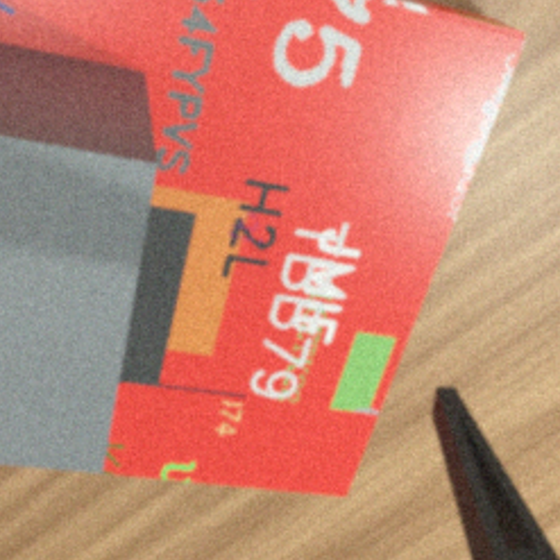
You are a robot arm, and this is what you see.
Of point (91, 218) and point (350, 69), which is a longer way from the camera?
Answer:
point (350, 69)
Which one is closer up, point (73, 323) or point (173, 1)?
Answer:
point (73, 323)
Let me know the depth of the book seen at (248, 105).
Answer:
16 cm
Please determine how far apart the book seen at (248, 105) and point (350, 69) are.
Answer:
2 cm
